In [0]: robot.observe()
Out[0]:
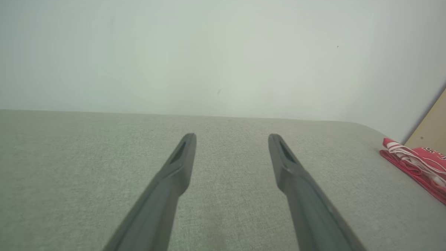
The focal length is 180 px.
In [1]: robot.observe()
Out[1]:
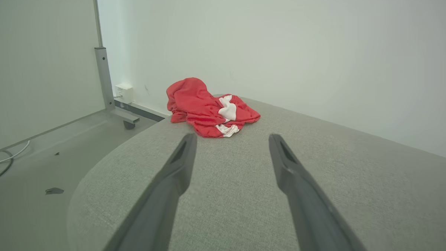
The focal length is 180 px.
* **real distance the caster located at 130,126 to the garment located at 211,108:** 701 mm.
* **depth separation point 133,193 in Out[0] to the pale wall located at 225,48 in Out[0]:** 320 mm.
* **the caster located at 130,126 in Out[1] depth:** 929 mm.
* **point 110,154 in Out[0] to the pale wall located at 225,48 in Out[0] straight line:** 394 mm.
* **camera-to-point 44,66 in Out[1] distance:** 642 mm.
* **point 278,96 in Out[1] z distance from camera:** 724 mm.
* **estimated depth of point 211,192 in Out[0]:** 188 mm.
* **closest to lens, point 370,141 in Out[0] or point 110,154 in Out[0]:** Point 110,154 in Out[0].
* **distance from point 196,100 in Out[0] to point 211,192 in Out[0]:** 380 mm.
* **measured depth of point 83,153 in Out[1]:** 758 mm.
